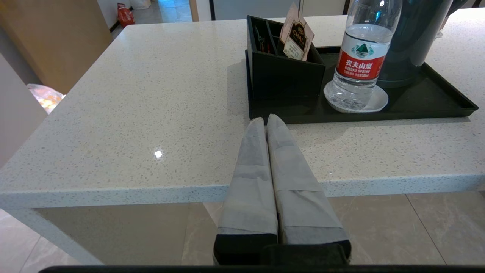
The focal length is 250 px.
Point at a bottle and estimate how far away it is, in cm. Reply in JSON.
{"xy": [373, 18], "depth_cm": 30.9}
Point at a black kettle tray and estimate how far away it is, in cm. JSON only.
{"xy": [430, 99], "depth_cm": 41.8}
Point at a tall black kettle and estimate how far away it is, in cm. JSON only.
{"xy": [425, 12], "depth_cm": 36.0}
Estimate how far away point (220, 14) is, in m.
1.71
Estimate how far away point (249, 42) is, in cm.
42.8
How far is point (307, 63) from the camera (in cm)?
37.6
